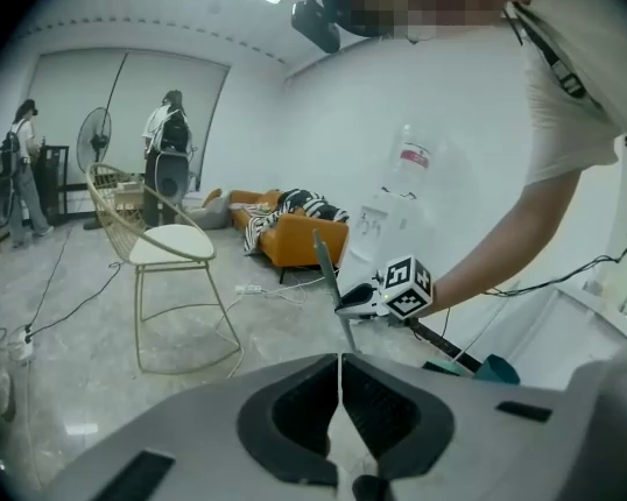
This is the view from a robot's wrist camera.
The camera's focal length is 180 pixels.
**Give a pixel on an orange sofa, and its distance along the optical axis in m.**
(x=282, y=228), 1.3 m

**How much distance separates the camera from the surface at (x=298, y=140)? Use m. A rough figure will do. Tell me briefly.**
Somewhere near 2.3 m.

**Estimate the distance between the camera and the surface at (x=295, y=154). Use m. A rough figure will do. Tell me briefly.**
Maybe 2.4 m.

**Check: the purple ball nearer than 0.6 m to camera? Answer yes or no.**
I can't spot any purple ball.

